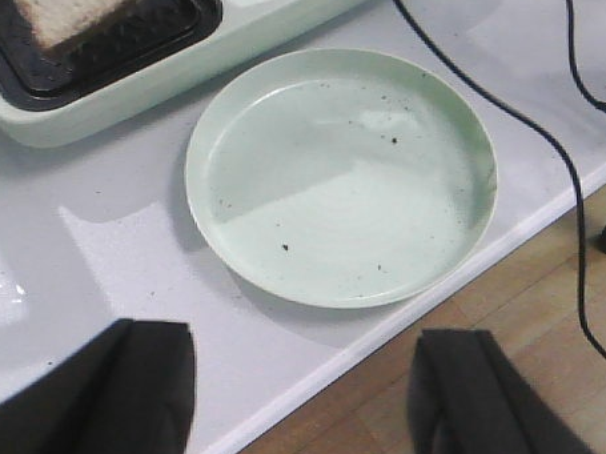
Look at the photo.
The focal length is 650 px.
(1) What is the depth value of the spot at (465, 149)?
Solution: The camera sees the spot at (465, 149) at a depth of 40.6 centimeters.
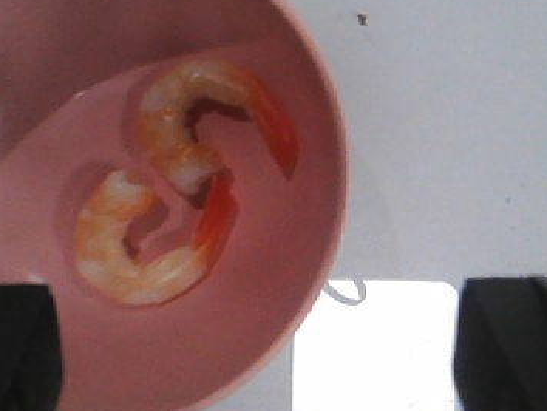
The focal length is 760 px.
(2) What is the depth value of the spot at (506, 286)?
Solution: The camera sees the spot at (506, 286) at a depth of 10.6 centimeters.
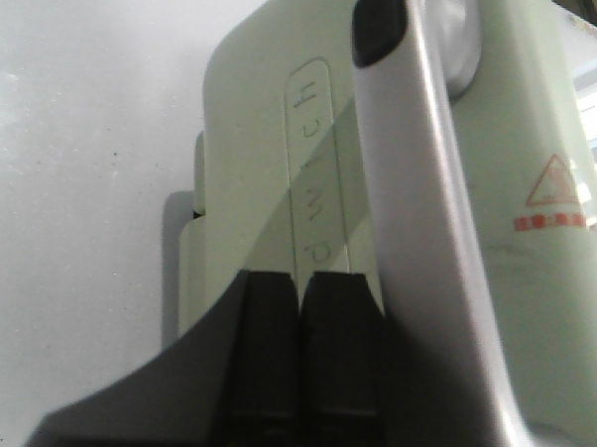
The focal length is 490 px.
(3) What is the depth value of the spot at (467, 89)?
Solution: The camera sees the spot at (467, 89) at a depth of 12.7 centimeters.
